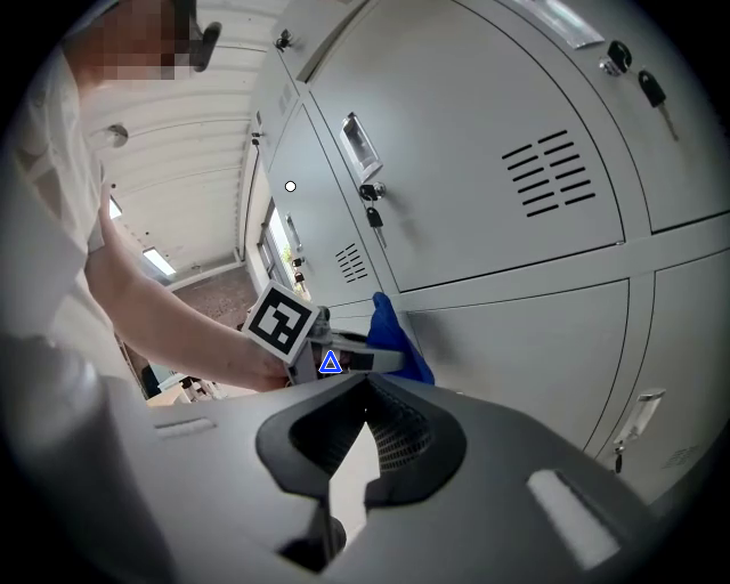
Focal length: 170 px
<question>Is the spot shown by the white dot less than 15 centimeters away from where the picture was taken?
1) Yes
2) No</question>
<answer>2</answer>
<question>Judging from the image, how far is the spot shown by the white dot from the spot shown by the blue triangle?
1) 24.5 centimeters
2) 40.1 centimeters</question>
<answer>2</answer>
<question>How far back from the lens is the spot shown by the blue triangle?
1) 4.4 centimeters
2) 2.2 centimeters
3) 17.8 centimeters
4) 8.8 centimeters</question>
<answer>3</answer>
